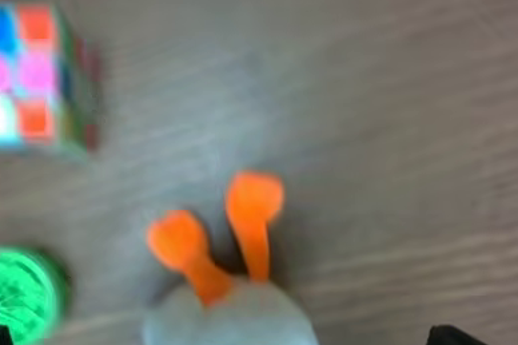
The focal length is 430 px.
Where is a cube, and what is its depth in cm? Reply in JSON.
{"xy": [11, 67], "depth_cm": 18.3}
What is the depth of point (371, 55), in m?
0.23
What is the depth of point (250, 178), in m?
0.21
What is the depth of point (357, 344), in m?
0.23
